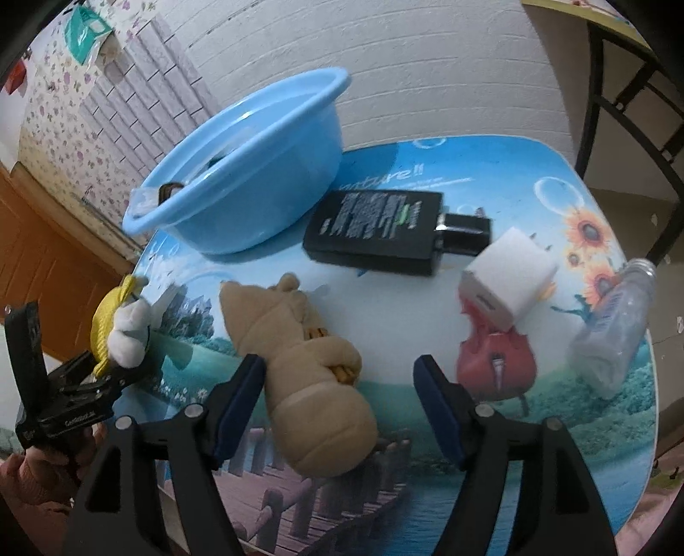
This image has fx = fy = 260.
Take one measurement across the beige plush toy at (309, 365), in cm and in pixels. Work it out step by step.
Physical span ≈ 4.3 cm
Edge pixels: (265, 385), (354, 347)
Apparent span = √((354 − 265)² + (385 − 347)²) = 97 px
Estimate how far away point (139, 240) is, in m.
1.31
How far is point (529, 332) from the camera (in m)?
0.11
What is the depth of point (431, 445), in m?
0.10
